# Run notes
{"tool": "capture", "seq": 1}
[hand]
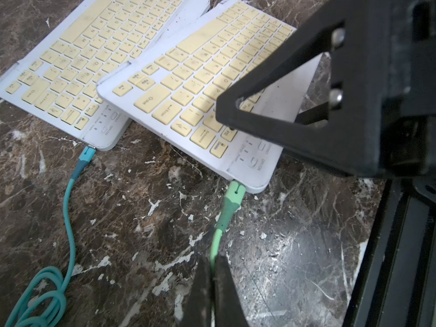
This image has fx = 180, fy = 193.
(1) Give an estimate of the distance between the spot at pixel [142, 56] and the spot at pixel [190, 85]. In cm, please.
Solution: 5.3 centimetres
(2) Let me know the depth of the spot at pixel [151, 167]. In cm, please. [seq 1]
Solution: 18.0 centimetres
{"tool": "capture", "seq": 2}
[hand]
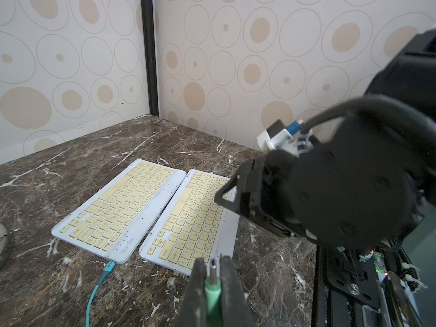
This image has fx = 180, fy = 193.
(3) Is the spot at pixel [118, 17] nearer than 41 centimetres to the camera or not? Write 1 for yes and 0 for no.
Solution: 0
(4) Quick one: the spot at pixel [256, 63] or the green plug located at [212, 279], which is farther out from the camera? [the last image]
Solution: The spot at pixel [256, 63]
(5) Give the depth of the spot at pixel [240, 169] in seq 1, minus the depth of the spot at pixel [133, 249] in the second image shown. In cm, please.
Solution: -16.7 centimetres
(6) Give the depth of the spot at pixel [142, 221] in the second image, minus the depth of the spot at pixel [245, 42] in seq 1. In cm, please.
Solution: 13.1 centimetres
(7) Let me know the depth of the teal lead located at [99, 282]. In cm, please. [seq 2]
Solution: 24.9 centimetres
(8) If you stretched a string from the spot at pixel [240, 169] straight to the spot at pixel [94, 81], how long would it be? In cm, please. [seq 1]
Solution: 19.3 centimetres
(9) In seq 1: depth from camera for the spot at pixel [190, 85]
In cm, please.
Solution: 15.7 centimetres
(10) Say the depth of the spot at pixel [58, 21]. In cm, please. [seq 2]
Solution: 47.7 centimetres
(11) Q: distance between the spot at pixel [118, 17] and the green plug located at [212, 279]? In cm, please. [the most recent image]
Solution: 80.9 centimetres
